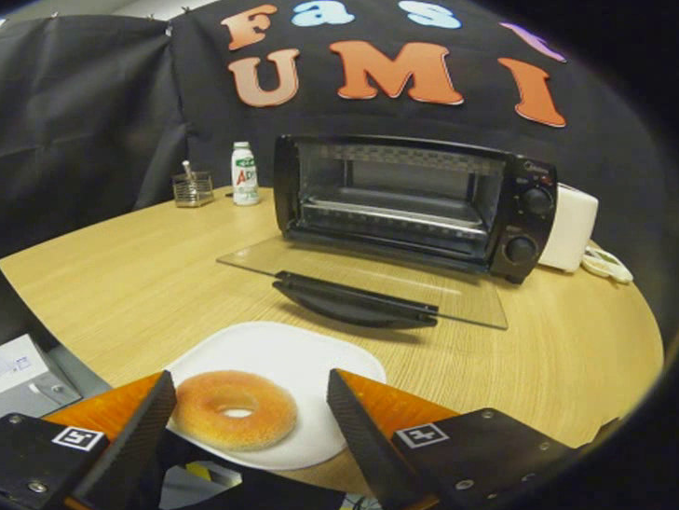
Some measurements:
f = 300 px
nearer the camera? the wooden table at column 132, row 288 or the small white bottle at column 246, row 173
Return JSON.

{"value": "wooden table"}

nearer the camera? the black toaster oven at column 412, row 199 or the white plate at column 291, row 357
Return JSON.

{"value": "white plate"}

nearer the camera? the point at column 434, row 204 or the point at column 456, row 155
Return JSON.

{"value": "point at column 456, row 155"}

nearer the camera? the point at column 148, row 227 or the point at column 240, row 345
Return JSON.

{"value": "point at column 240, row 345"}

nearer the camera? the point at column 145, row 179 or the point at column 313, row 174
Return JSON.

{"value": "point at column 313, row 174"}

